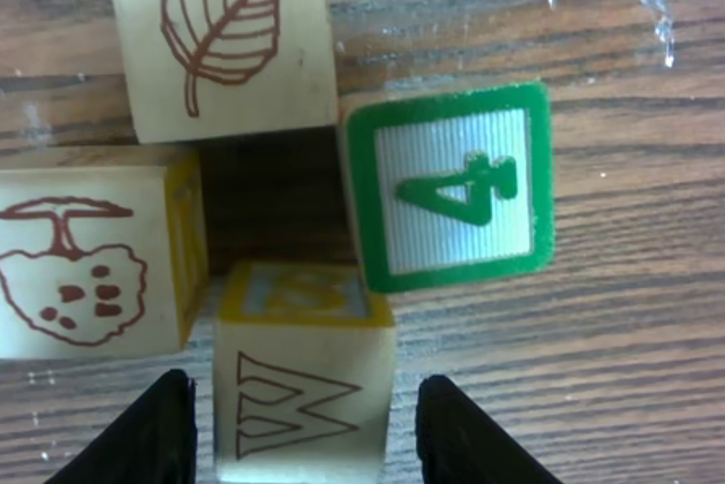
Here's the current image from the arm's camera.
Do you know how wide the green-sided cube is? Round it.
Approx. 3 cm.

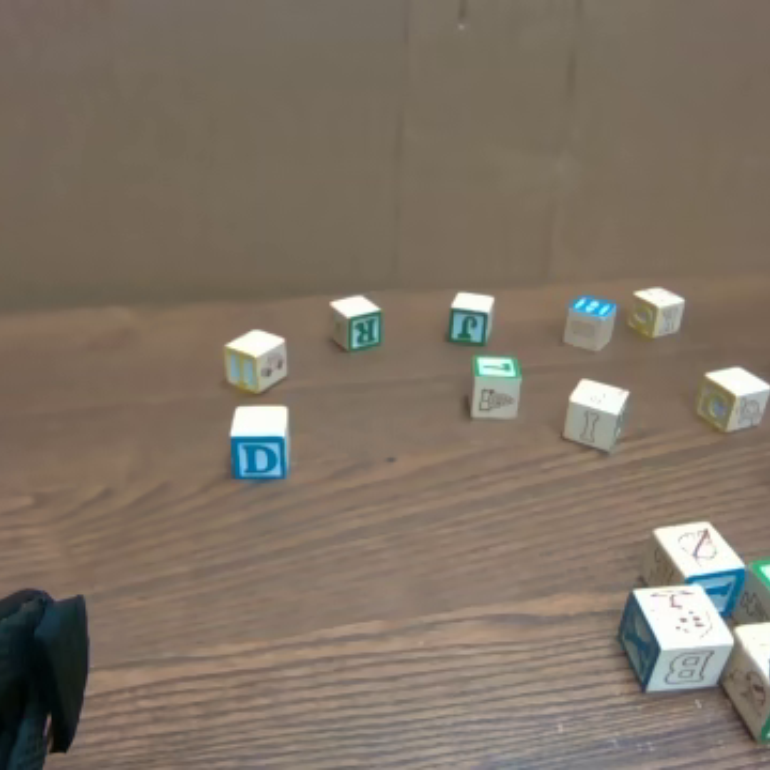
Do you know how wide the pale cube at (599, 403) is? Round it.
Approx. 3 cm.

